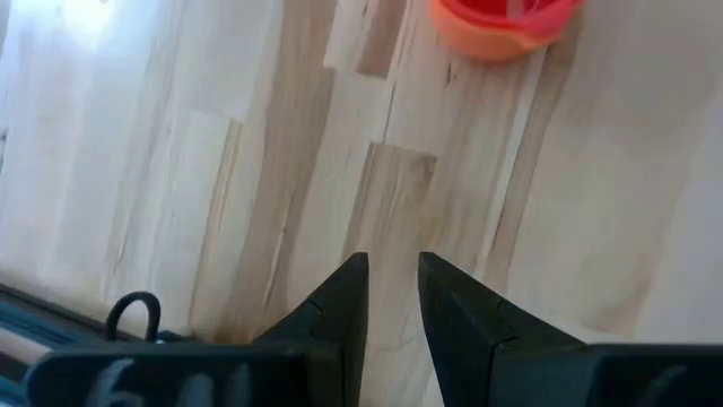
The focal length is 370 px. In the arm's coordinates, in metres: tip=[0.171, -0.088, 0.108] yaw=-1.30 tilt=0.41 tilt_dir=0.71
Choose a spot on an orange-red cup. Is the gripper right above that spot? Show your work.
Orange-red cup: at (493, 35)
Where the gripper would land: (417, 242)
Offset right in the picture ≈ 0.039 m
Offset up in the picture ≈ 0.101 m
Picture right, in the arm's axes = (cos(yaw), sin(yaw)) = (cos(-1.30), sin(-1.30)) = (0.267, -0.964)
Picture up, in the arm's axes = (-sin(yaw), cos(yaw)) = (0.964, 0.267)
Move = offset right × picture right + offset up × picture up = 0.039 × (0.267, -0.964) + 0.101 × (0.964, 0.267) = (0.108, -0.011) m
Goal = tip + move = (0.171, -0.088) + (0.108, -0.011) = (0.279, -0.099) m
Length of the move = √(0.108² + (-0.011)²) = 0.109 m
Lined up (within 0.02 m)? 0.109 ≥ 0.02, so no
